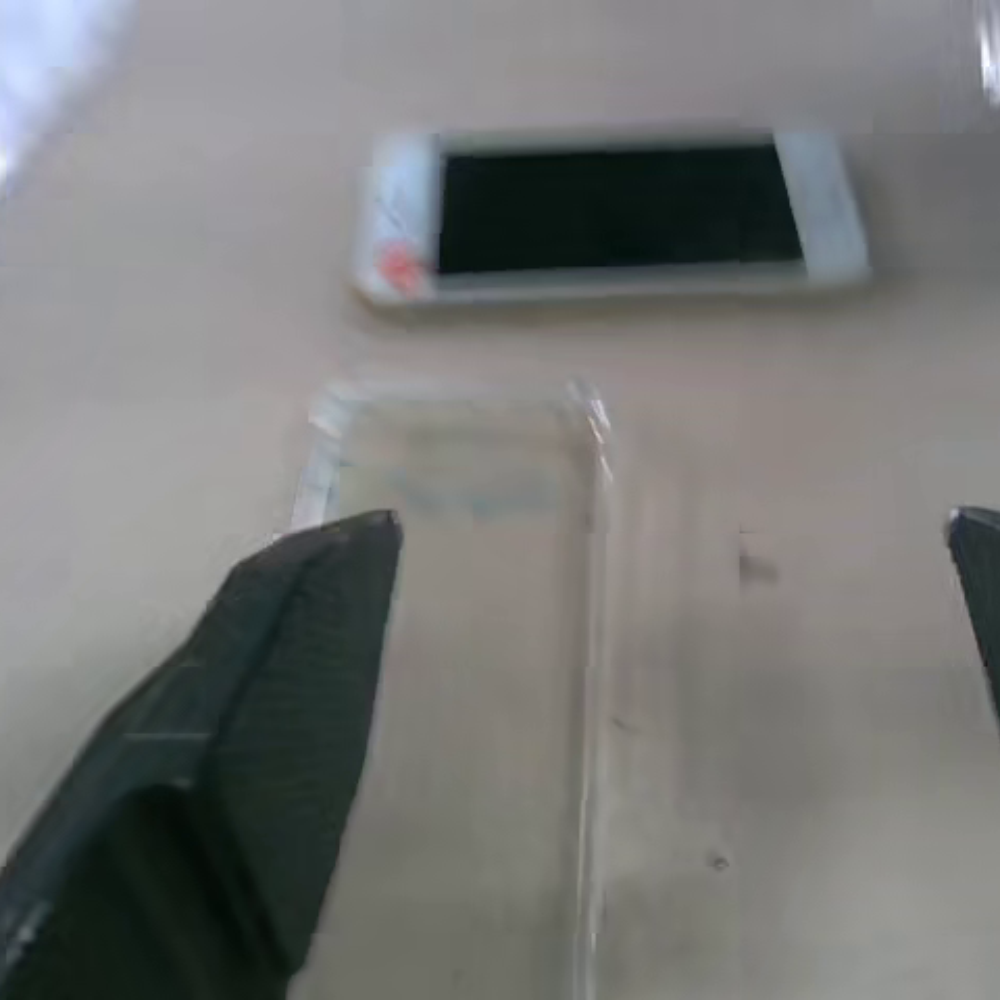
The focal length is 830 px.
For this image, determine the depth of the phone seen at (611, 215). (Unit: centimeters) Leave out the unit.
19.9
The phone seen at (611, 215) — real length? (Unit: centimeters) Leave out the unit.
12.1
